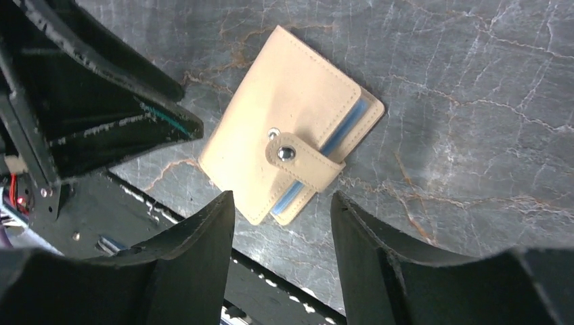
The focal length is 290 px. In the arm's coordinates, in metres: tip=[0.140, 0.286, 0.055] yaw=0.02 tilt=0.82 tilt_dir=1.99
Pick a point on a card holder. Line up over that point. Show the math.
Card holder: at (302, 114)
Spot straight below the gripper: (298, 186)
Offset right in the picture ~ 0.003 m
Offset up in the picture ~ 0.041 m
Picture right, in the arm's axes = (cos(yaw), sin(yaw)) = (cos(0.02), sin(0.02)) = (1.000, 0.020)
Picture up, in the arm's axes = (-sin(yaw), cos(yaw)) = (-0.020, 1.000)
Move = offset right * picture right + offset up * picture up = 0.003 * (1.000, 0.020) + 0.041 * (-0.020, 1.000) = (0.002, 0.041) m
New position = tip + move = (0.140, 0.286) + (0.002, 0.041) = (0.142, 0.327) m
Length of the move = sqrt(0.002**2 + 0.041**2) = 0.041 m
Lined up before the move (within 0.02 m)? 0.041 >= 0.02, so no
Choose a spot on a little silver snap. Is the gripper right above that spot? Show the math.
Little silver snap: at (285, 152)
Spot straight below the gripper: (298, 186)
Offset right in the picture ~ -0.001 m
Offset up in the picture ~ 0.021 m
Picture right, in the arm's axes = (cos(yaw), sin(yaw)) = (cos(0.02), sin(0.02)) = (1.000, 0.020)
Picture up, in the arm's axes = (-sin(yaw), cos(yaw)) = (-0.020, 1.000)
Move = offset right * picture right + offset up * picture up = -0.001 * (1.000, 0.020) + 0.021 * (-0.020, 1.000) = (-0.001, 0.021) m
New position = tip + move = (0.140, 0.286) + (-0.001, 0.021) = (0.139, 0.307) m
Length of the move = sqrt((-0.001)**2 + 0.021**2) = 0.021 m
Lined up (within 0.02 m)? 0.021 >= 0.02, so no
